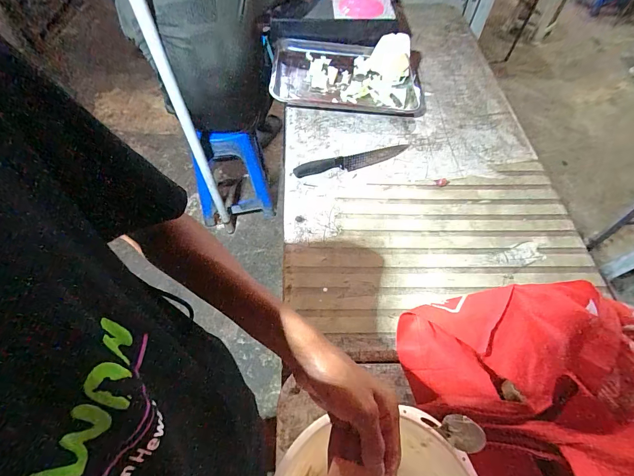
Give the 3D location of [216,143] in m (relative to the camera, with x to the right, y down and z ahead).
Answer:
(-0.397, -0.371, 1.311)

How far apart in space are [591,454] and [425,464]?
0.177 meters

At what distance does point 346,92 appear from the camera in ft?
3.005

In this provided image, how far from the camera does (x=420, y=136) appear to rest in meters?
0.852

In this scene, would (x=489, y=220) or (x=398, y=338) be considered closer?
(x=398, y=338)

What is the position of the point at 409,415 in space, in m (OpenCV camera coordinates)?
(0.114, 0.218, 0.409)

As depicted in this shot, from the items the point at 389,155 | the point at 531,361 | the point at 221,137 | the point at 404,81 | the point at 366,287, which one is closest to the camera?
the point at 531,361

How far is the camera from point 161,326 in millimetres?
382

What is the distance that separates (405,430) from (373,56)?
0.942 metres

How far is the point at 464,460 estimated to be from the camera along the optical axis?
1.255ft

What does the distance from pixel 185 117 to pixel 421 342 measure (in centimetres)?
103.9

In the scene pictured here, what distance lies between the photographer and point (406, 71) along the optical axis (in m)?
0.939

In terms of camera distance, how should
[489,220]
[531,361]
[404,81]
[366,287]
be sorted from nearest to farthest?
[531,361], [366,287], [489,220], [404,81]

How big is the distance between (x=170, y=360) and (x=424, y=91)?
37.29 inches

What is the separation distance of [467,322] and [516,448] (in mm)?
150

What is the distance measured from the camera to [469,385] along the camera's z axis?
0.428m

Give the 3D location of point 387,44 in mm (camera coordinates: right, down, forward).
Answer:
(197, -542, 930)

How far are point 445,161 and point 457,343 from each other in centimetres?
49.6

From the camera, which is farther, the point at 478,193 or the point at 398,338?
the point at 478,193

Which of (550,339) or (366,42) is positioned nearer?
(550,339)

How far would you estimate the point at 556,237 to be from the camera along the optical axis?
689 mm

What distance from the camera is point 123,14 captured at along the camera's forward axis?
2.949 ft

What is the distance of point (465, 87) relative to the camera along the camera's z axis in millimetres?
979
